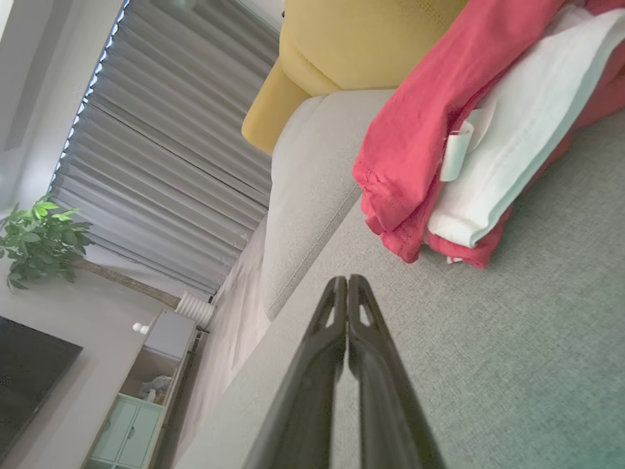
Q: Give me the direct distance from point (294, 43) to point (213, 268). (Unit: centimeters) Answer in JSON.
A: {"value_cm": 313.9}
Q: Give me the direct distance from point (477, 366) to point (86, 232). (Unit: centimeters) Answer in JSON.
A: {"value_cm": 362.9}
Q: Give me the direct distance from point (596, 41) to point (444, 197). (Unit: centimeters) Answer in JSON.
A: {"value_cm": 9.4}
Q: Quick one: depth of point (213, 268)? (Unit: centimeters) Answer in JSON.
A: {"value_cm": 405.9}
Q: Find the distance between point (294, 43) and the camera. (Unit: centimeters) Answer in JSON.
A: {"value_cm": 140.4}
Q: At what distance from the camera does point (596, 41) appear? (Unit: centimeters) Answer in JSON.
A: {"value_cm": 12.3}
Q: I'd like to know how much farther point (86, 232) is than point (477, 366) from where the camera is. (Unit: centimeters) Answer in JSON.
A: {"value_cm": 294.0}
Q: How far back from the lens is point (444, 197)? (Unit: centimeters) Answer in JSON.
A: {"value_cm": 18.6}
